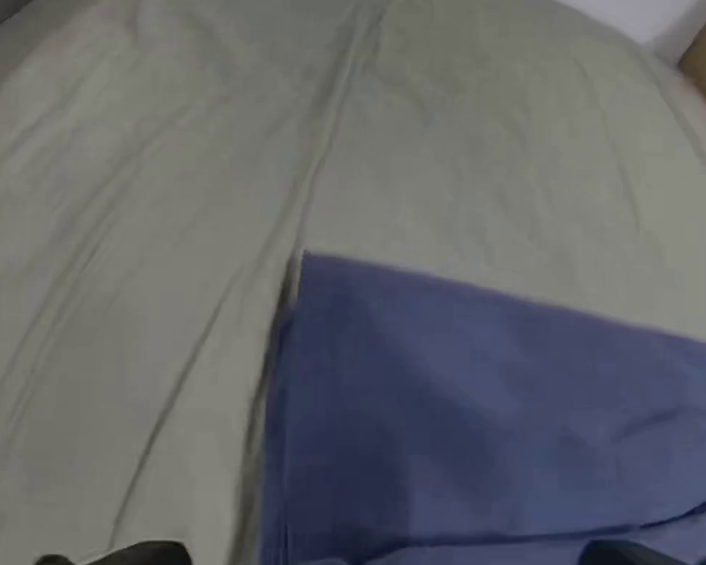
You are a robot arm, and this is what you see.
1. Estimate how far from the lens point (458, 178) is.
Close to 269 mm.
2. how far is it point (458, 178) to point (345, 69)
I get 148 mm.
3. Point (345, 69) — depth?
Roughly 330 mm from the viewpoint.
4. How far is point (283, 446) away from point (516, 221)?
200 mm or so.
